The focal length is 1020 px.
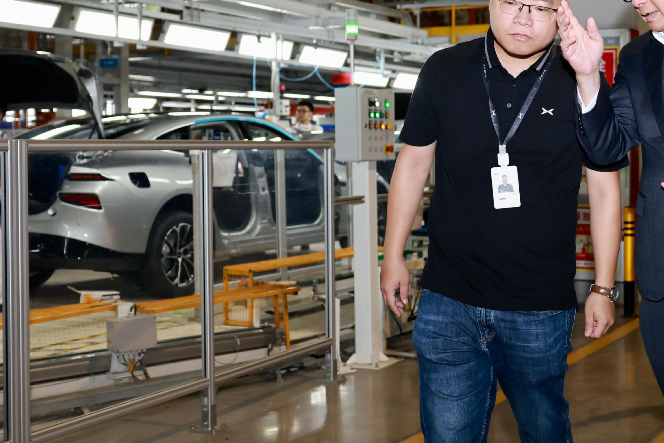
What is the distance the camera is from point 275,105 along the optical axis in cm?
1213

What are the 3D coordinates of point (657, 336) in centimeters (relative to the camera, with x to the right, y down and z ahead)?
(80, 28, 243)

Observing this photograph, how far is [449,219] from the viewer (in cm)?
265

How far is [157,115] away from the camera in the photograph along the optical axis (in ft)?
29.4

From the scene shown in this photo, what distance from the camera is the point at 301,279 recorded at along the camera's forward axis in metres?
6.32

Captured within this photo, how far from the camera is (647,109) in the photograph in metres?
2.41

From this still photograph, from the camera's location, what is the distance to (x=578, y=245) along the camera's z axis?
295 inches

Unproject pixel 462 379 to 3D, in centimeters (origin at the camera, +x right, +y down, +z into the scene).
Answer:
(34, 41, 260)

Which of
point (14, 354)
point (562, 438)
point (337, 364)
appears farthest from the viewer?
point (337, 364)

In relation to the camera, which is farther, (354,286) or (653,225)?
(354,286)

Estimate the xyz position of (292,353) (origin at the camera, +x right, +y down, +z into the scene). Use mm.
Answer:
(-200, 694, 5413)

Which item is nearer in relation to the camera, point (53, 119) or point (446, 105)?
point (446, 105)

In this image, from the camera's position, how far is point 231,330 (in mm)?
5734

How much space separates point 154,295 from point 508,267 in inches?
122

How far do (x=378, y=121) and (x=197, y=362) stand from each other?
1634mm

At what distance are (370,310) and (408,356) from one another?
448mm

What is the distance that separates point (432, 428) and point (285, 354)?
2.82 metres

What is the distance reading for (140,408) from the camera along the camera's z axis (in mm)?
4392

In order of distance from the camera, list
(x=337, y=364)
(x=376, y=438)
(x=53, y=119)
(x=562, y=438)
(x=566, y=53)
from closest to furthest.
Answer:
1. (x=566, y=53)
2. (x=562, y=438)
3. (x=376, y=438)
4. (x=337, y=364)
5. (x=53, y=119)

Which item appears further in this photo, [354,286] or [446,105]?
[354,286]

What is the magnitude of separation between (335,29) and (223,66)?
4420mm

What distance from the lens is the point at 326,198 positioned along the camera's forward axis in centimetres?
559

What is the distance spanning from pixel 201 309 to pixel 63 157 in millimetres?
938
